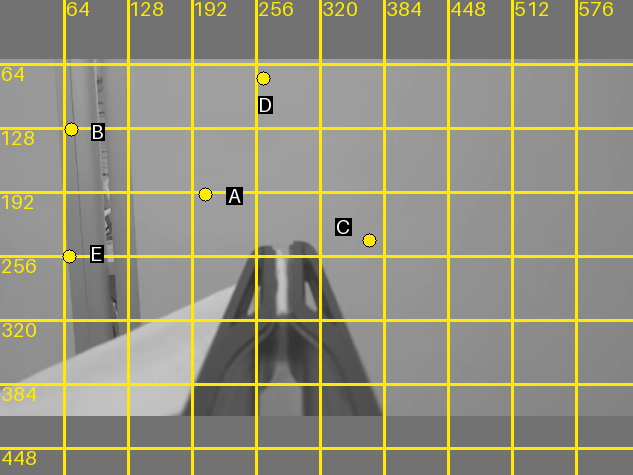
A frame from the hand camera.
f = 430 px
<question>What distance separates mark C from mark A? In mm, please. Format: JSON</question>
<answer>{"answer_mm": 182}</answer>
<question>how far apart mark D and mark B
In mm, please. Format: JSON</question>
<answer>{"answer_mm": 233}</answer>
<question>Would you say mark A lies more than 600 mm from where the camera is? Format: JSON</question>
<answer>{"answer": false}</answer>
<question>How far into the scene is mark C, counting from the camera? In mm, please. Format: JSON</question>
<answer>{"answer_mm": 436}</answer>
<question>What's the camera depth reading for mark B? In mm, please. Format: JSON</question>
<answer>{"answer_mm": 468}</answer>
